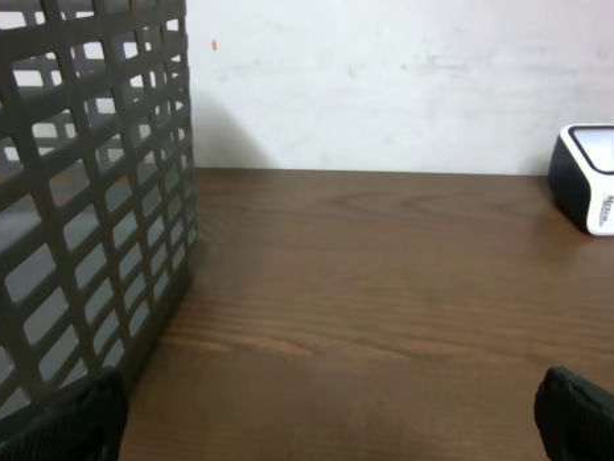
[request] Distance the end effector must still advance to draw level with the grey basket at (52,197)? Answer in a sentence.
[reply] Moving straight along its axis, the tool tip reaches the level of the grey basket at (52,197) after 0.096 metres.
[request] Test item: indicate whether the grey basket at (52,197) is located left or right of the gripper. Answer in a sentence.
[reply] To line up with the grey basket at (52,197), the gripper must shift left.
